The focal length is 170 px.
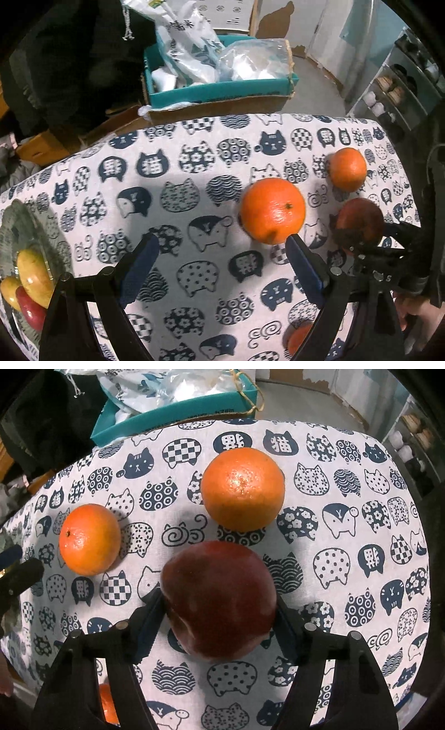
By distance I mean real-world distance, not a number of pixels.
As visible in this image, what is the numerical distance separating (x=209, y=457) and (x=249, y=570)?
4.89 inches

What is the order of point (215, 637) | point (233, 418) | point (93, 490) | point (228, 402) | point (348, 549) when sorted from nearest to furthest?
point (215, 637) → point (348, 549) → point (93, 490) → point (228, 402) → point (233, 418)

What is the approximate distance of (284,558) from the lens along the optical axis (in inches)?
5.39

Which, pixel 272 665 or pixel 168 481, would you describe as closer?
pixel 272 665

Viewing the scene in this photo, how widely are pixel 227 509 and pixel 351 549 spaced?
5.03 inches

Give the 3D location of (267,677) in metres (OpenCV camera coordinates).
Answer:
(0.044, 0.110, 0.110)

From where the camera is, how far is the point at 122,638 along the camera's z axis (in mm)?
65

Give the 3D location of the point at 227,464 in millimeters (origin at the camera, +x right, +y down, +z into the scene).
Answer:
(8, -55, 102)

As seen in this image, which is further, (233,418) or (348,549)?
(233,418)

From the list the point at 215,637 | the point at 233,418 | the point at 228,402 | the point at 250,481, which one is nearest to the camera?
the point at 215,637

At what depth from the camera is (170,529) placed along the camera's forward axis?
0.151 meters

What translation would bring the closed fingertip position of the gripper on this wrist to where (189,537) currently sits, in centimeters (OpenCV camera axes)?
(-2.4, -4.7, 2.0)

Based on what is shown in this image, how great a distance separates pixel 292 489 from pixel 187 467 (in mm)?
103

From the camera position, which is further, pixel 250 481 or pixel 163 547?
pixel 163 547

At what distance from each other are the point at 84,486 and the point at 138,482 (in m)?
0.088

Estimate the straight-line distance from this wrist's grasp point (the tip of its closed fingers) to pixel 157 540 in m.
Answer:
0.073

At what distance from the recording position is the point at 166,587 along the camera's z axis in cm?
9.3

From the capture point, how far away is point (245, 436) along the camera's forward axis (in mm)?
146

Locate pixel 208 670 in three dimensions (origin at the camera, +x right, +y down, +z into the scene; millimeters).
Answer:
(-6, 102, 118)

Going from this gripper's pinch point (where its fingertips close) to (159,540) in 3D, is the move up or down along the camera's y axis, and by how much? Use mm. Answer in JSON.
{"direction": "up", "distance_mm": 43}

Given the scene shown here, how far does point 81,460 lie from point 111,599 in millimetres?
198

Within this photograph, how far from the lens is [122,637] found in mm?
65

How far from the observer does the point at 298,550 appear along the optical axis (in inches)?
5.36

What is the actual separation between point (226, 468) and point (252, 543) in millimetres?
67

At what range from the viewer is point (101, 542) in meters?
0.115

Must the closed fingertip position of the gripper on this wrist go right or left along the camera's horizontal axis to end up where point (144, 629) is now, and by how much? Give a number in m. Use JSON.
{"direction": "left", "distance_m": 0.037}

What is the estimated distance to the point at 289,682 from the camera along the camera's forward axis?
0.105m
